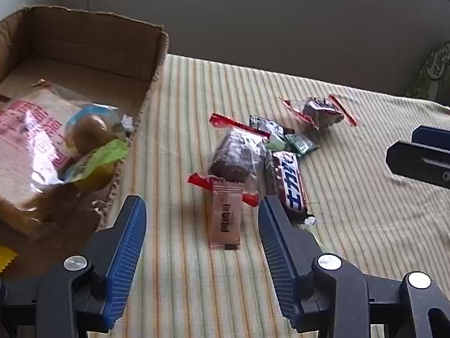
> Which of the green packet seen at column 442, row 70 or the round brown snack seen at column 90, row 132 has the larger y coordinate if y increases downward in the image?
the round brown snack
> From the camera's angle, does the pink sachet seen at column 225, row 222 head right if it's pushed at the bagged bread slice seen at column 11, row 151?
no
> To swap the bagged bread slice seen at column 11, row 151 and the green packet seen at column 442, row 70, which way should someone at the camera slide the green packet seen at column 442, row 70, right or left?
left
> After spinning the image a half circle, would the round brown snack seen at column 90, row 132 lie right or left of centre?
right
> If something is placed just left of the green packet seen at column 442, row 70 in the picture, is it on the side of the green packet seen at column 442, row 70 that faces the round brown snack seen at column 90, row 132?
yes
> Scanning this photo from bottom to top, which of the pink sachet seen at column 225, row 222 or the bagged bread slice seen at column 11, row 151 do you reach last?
the bagged bread slice
